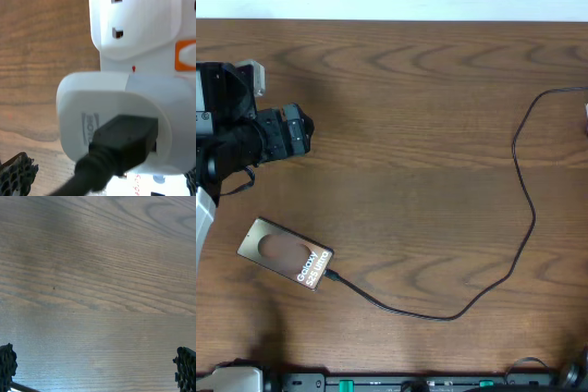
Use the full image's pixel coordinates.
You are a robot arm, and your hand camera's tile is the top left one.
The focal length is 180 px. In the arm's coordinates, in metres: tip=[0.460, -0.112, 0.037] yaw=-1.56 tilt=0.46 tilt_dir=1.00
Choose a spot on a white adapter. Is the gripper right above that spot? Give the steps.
White adapter: at (137, 102)
Where the gripper would land: (123, 130)
Error right in the image ≈ 0.021 m
Error up in the image ≈ 0.037 m
Image right, in the arm's axes = (cos(yaw), sin(yaw)) = (cos(-1.56), sin(-1.56)) = (0.011, -1.000)
Image up, in the arm's axes = (-sin(yaw), cos(yaw)) = (1.000, 0.011)
Move = error right × image right + error up × image up = 0.021 × (0.011, -1.000) + 0.037 × (1.000, 0.011) = (0.037, -0.021) m
Goal = tip + move = (0.460, -0.112) + (0.037, -0.021) = (0.497, -0.133) m
Length of the move = √(0.037² + (-0.021)²) = 0.043 m
Lined up (within 0.02 m)? 0.043 ≥ 0.02, so no
